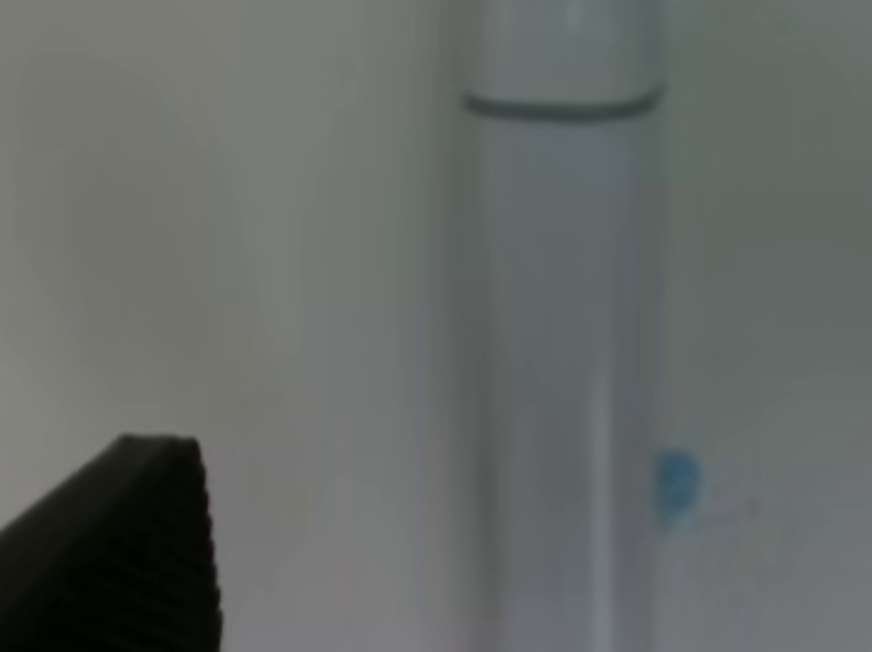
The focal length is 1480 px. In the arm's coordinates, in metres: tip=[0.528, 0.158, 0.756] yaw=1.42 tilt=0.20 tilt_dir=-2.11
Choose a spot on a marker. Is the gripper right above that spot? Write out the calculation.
Marker: at (563, 135)
Where the gripper would land: (702, 397)
Gap right in the image ~ -0.011 m
Gap up in the image ~ 0.027 m
Image right, in the arm's axes = (cos(yaw), sin(yaw)) = (cos(1.42), sin(1.42)) = (0.150, 0.989)
Image up, in the arm's axes = (-sin(yaw), cos(yaw)) = (-0.989, 0.150)
Move = gap right * image right + gap up * image up = -0.011 * (0.150, 0.989) + 0.027 * (-0.989, 0.150) = (-0.028, -0.007) m
New position = tip + move = (0.528, 0.158) + (-0.028, -0.007) = (0.500, 0.151) m
Distance to move = sqrt((-0.028)**2 + (-0.007)**2) = 0.029 m
Lined up (within 0.02 m)? 0.029 >= 0.02, so no
